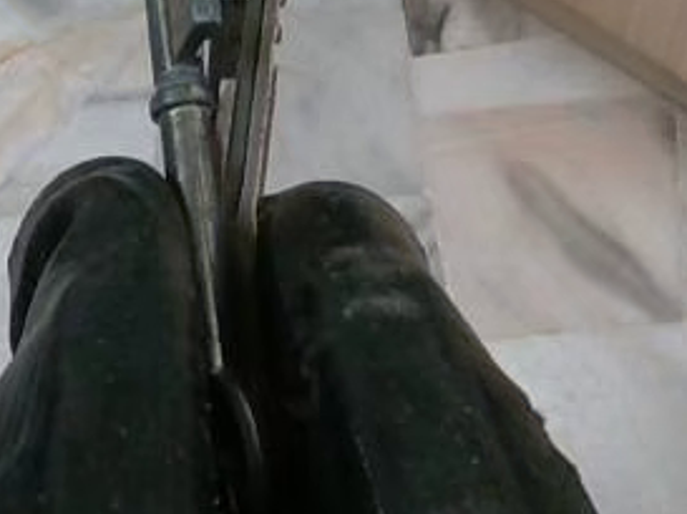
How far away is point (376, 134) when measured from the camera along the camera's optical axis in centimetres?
124.8

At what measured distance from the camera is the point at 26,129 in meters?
1.265

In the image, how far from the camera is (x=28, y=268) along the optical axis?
0.082m

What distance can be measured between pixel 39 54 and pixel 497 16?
24.48 inches

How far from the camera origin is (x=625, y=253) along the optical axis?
45.02 inches

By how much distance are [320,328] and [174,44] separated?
49mm

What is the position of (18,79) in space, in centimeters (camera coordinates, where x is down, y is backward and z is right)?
(-23.9, -132.1, -43.8)

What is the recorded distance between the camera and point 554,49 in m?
1.335

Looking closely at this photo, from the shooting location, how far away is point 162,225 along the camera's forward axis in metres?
0.079

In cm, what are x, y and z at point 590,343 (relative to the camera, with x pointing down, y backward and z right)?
(8.5, -107.7, 24.3)

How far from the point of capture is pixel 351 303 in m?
0.073

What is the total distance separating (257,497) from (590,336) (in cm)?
103.9

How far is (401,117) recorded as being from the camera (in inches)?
49.80

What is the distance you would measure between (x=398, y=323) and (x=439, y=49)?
4.270ft

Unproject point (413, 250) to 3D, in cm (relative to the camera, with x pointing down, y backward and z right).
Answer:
(-0.1, -8.3, 0.5)

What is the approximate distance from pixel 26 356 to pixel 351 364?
0.022 m

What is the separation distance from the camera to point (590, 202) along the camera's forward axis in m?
1.186

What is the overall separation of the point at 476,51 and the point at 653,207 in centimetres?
30.9
